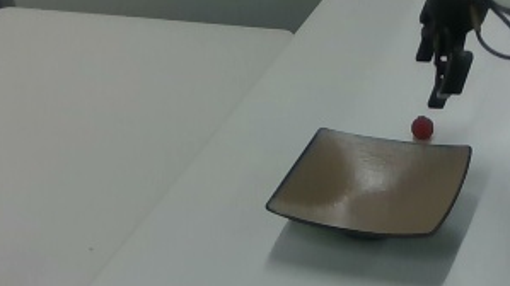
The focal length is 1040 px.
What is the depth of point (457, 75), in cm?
128.9
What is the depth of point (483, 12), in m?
1.267
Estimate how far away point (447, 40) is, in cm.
129.4
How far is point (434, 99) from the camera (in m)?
1.348
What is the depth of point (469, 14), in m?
1.259
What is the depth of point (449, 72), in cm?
128.4
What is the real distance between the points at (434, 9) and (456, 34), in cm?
4.2
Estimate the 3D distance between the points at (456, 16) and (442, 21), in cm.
2.0
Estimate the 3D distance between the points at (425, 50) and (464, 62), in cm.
13.5
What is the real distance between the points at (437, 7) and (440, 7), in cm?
0.6
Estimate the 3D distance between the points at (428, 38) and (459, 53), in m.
0.127
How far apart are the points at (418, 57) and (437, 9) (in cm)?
14.3
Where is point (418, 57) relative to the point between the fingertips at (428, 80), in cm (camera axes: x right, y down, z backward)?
-1.1, -3.6, -2.3
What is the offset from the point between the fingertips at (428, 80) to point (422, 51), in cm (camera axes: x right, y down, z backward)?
-0.7, -4.2, -1.6
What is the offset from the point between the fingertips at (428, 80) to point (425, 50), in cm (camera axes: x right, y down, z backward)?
-0.3, -4.4, -1.4
